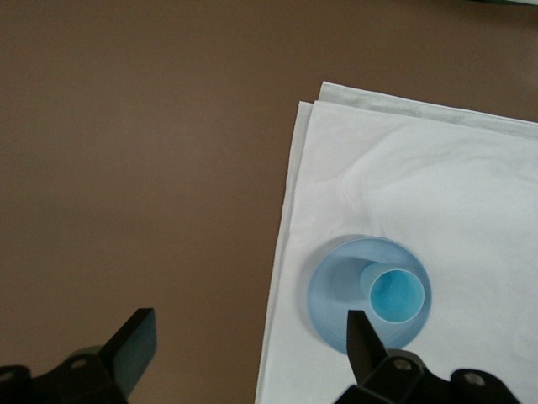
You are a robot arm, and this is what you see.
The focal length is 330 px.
Input: Any idea how wide the cup located at (397,295) is?
Output: 0.082 meters.
Input: Along the viewing direction, how far away is the plate located at (334,295)?
Output: 0.519 meters.
Input: Estimate the distance that separates the plate located at (334,295) and the cup located at (397,295).
Output: 0.094 meters.
